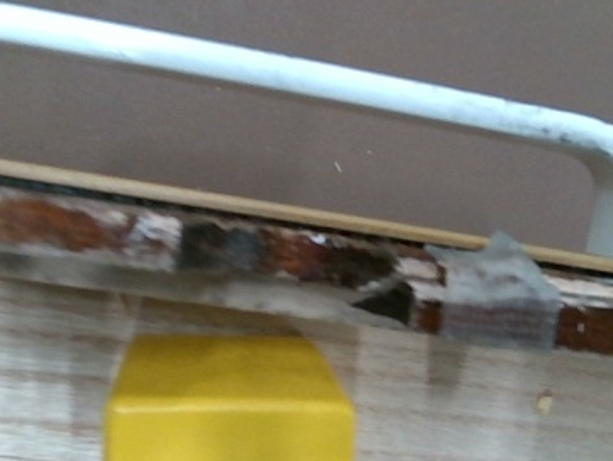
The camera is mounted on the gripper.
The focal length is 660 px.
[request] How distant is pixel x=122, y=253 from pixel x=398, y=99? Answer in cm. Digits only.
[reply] 6.8
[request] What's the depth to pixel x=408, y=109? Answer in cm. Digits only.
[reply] 13.8
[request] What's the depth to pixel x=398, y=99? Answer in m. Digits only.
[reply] 0.136
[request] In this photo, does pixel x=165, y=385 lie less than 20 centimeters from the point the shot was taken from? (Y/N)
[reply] Y
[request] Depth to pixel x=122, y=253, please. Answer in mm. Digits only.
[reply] 97
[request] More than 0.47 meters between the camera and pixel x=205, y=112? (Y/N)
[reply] N
